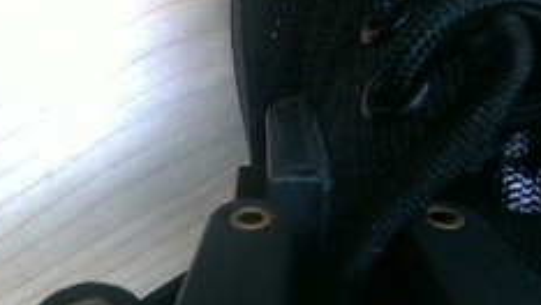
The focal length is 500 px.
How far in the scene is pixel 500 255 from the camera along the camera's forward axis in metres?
0.07

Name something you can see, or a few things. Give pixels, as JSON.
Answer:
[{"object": "black shoe", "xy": [426, 19]}]

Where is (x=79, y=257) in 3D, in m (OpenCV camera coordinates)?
(-0.061, 0.034, 0.163)

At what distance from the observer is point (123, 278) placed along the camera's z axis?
0.16 metres

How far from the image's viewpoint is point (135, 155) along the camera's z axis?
0.17 metres

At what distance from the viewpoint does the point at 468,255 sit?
0.07 meters

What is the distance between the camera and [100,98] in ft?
0.56

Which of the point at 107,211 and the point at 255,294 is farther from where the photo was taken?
the point at 107,211

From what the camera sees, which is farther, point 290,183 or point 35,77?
point 35,77

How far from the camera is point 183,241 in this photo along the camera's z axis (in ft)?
0.54

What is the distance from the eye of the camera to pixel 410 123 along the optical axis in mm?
84

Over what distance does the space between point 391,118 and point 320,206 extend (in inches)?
0.76

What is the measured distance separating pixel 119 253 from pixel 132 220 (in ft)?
0.04

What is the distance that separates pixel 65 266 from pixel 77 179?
0.092ft

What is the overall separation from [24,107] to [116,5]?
47 mm

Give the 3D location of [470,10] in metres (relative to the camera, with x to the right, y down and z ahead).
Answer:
(0.033, -0.023, 0.081)

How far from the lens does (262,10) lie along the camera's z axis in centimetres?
13.7

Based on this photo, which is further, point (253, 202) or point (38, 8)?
point (38, 8)
